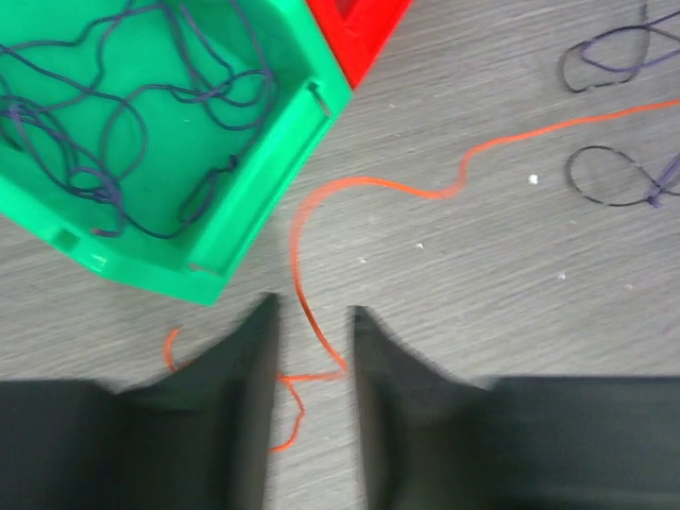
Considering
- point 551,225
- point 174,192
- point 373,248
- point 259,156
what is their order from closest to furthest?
point 259,156 → point 174,192 → point 373,248 → point 551,225

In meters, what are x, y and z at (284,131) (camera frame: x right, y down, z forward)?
(-0.024, -0.053, 0.197)

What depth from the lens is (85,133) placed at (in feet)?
0.71

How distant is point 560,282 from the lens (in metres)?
0.28

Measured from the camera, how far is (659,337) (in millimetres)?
306

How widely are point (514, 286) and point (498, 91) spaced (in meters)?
0.11

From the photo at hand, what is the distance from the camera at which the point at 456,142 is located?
263 millimetres

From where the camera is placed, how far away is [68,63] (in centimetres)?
21.2

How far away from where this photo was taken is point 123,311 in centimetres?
22.9

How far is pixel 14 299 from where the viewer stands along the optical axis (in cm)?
21.7

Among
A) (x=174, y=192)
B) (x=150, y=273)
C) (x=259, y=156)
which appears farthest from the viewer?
(x=174, y=192)

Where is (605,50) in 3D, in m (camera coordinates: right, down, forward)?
(0.159, -0.123, 0.279)

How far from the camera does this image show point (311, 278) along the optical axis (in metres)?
0.25

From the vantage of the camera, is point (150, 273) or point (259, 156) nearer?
point (150, 273)

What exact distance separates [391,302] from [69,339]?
0.557ft

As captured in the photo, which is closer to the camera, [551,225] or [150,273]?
[150,273]

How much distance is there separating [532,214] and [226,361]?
23.7 centimetres

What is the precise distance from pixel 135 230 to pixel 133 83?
0.07m

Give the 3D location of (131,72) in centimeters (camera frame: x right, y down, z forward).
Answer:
(-10.2, -8.9, 21.9)

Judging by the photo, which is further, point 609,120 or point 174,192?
point 609,120

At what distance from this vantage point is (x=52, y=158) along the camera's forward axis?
211mm

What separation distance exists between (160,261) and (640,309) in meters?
0.29

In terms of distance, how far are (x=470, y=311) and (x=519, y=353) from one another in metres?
0.04
